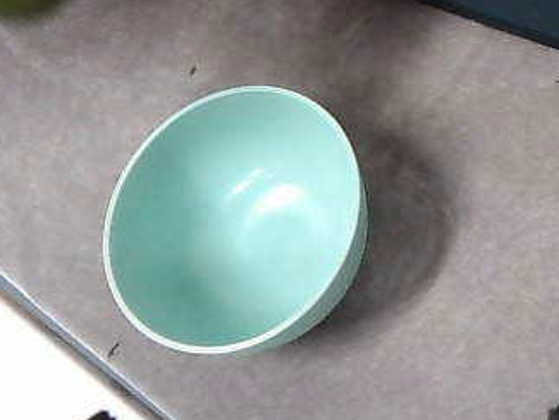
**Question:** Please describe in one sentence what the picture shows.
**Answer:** The picture shows an empty, glossy light teal bowl on a mottled grey surface, with a dark object partly visible at the upper right and a white area at the lower left.

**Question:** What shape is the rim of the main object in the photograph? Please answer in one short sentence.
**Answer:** The rim is round, appearing as a slightly oval outline from this angle.

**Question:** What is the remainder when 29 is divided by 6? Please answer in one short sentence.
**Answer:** The remainder is 5.

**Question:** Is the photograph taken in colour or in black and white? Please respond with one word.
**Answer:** Colour

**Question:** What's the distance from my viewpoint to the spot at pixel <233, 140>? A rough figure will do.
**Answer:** approx. 15 inches

